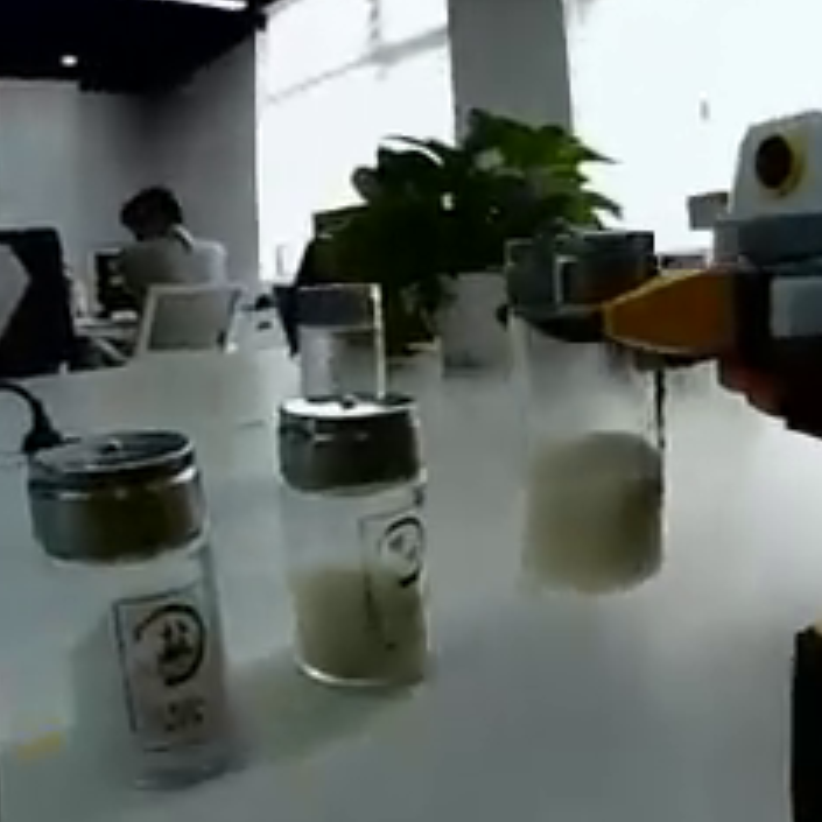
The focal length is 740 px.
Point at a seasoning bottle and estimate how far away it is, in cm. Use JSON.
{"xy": [355, 533], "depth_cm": 20.5}
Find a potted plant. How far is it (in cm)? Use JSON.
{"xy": [431, 222], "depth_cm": 101.1}
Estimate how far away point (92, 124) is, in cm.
501.0
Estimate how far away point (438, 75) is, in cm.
328.8
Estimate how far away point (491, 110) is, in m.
2.995
